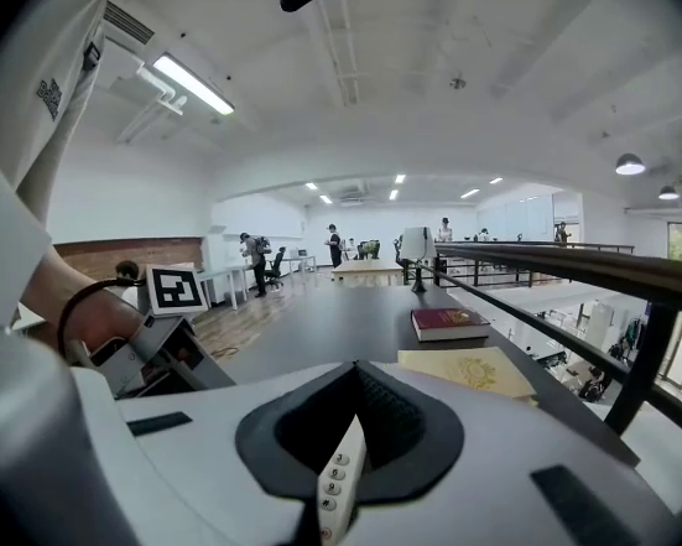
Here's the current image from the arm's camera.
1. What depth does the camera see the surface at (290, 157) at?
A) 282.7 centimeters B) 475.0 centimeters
A
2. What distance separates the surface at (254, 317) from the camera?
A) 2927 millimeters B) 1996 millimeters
A
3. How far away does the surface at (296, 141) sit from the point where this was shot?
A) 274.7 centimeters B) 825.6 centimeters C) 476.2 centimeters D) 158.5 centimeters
A
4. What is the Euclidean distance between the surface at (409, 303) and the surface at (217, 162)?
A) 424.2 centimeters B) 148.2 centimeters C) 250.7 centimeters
A
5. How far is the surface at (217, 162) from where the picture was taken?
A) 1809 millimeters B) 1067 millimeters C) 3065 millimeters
C
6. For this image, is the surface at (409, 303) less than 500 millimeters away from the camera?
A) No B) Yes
A
